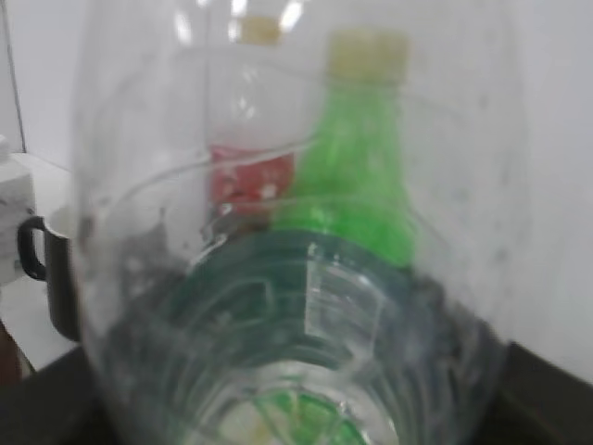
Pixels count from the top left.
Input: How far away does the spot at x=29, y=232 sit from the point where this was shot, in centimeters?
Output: 40.1 cm or so.
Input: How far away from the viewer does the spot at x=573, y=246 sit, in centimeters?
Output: 28.6 cm from the camera.
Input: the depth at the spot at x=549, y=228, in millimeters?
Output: The camera is 293 mm from the spot at x=549, y=228.
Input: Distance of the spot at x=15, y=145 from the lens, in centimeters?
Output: I'd estimate 67.6 cm.
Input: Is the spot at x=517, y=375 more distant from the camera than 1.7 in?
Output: yes
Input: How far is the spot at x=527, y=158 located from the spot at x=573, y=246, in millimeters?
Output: Just about 61 mm.
